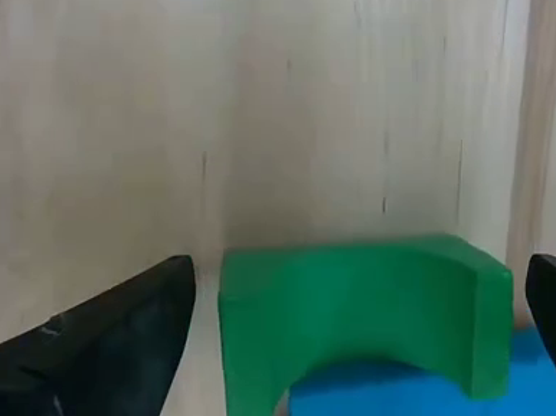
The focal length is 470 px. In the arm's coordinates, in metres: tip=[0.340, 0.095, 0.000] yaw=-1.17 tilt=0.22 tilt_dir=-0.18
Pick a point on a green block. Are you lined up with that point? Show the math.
Green block: at (402, 301)
Where the gripper would land: (372, 277)
Error right in the picture ≈ 0.007 m
Error up in the picture ≈ -0.005 m
Picture right, in the arm's axes = (cos(yaw), sin(yaw)) = (cos(-1.17), sin(-1.17)) = (0.390, -0.921)
Picture up, in the arm's axes = (-sin(yaw), cos(yaw)) = (0.921, 0.390)
Move = error right · picture right + error up · picture up = 0.007 · (0.390, -0.921) + (-0.005) · (0.921, 0.390) = (-0.002, -0.008) m
New position = tip + move = (0.340, 0.095) + (-0.002, -0.008) = (0.338, 0.087) m
Length of the move = √((-0.002)² + (-0.008)²) = 0.008 m
Lined up (within 0.02 m)? 0.008 < 0.02, so yes
